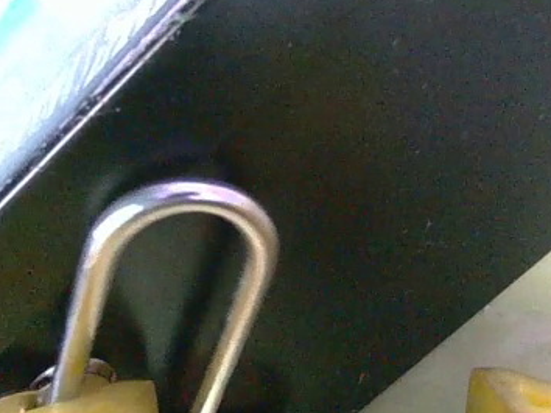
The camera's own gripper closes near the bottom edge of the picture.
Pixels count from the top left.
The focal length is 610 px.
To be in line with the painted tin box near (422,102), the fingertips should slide 0.015 meters to the right.
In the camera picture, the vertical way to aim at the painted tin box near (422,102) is up.
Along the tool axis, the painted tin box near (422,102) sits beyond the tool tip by 0.012 meters.
